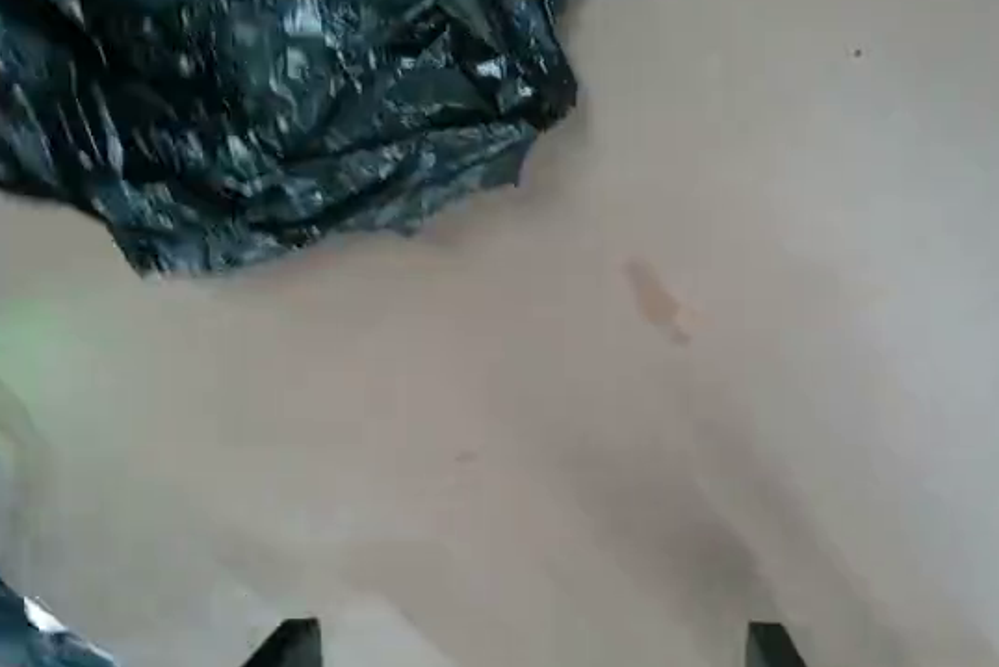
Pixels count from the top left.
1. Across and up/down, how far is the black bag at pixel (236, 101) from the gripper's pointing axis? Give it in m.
The gripper should go 0.215m to the left and 0.201m up.
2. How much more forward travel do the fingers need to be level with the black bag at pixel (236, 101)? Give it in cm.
I'd say 32.5cm.
